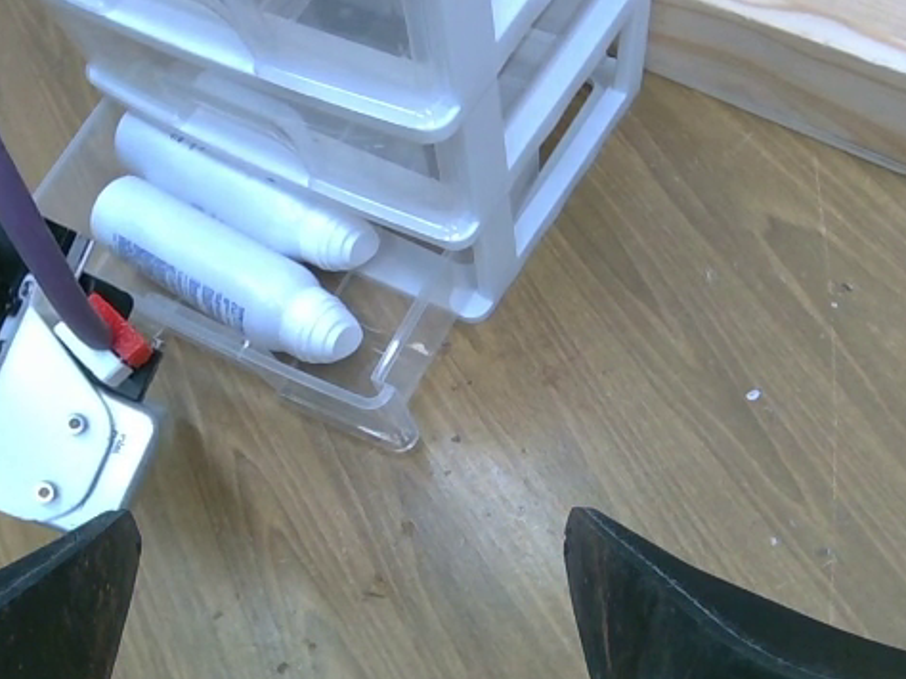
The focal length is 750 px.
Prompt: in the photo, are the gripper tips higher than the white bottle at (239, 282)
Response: no

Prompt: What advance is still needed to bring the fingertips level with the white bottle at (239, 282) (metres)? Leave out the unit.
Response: 0.197

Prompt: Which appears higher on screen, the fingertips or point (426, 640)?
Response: the fingertips

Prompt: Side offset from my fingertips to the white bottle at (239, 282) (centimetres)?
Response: 5.7 left

